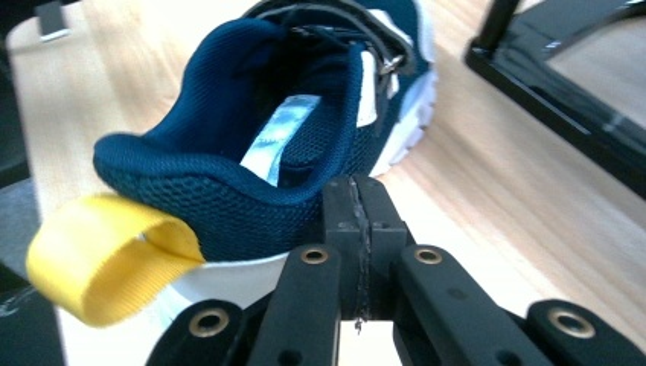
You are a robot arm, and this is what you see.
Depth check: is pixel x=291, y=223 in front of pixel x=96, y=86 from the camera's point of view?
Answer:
Yes
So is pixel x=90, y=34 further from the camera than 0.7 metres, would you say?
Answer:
No
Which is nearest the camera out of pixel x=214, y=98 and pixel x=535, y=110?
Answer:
Pixel x=214, y=98
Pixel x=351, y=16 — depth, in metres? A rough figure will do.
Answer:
0.16 metres
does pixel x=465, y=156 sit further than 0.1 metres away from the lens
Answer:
Yes
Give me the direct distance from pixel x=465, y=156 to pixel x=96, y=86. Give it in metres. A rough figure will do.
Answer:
0.26 metres
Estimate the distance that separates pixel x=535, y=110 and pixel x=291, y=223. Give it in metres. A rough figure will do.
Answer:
0.18 metres
